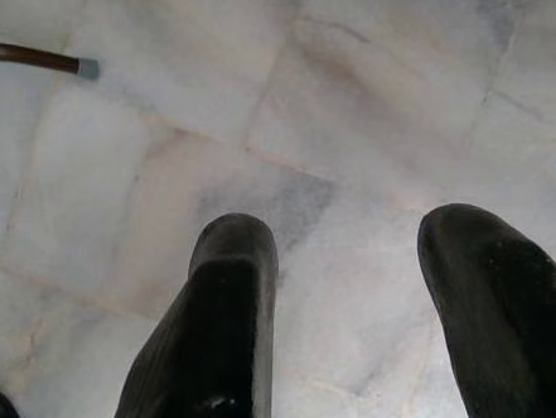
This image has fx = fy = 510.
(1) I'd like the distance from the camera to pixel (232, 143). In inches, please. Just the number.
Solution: 26.6
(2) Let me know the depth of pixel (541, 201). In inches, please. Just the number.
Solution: 25.9
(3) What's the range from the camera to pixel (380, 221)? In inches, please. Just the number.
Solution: 25.9
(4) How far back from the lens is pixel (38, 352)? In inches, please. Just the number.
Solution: 25.5
